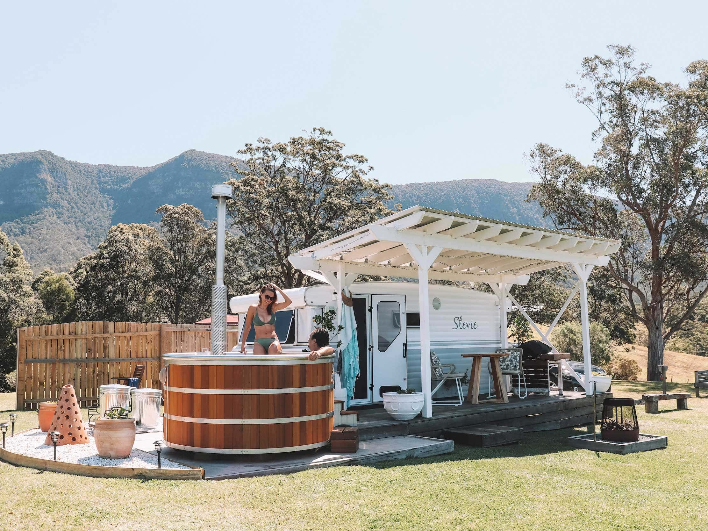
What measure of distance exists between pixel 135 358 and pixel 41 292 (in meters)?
22.7

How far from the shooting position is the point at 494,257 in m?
10.4

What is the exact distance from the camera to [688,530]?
4.16 meters

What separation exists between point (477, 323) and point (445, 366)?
65.1 inches

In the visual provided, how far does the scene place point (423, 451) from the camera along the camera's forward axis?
664 cm

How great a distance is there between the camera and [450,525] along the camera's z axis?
4067 mm

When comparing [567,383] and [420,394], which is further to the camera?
[567,383]

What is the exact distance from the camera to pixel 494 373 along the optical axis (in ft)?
31.2

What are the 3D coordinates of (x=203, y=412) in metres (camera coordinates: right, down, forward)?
(-1.57, 1.53, 5.86)

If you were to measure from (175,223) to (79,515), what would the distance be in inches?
1049

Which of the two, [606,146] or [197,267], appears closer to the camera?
[606,146]

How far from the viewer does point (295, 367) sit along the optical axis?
5980mm

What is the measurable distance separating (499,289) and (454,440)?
196 inches

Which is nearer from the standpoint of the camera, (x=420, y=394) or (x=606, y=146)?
(x=420, y=394)

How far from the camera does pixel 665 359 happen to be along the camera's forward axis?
27.8 metres

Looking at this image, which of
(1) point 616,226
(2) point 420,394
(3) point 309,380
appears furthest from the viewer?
(1) point 616,226

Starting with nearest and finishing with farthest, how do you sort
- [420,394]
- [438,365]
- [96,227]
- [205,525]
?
[205,525] < [420,394] < [438,365] < [96,227]

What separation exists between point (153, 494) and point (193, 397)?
1.41m

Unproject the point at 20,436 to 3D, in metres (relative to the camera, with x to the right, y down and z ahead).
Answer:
(-4.39, 2.25, 7.33)

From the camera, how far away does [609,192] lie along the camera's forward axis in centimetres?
2207

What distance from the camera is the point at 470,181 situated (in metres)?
68.7

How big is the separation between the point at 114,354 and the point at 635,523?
10.9 m

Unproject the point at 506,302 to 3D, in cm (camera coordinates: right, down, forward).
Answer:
(317, 76, 1181)
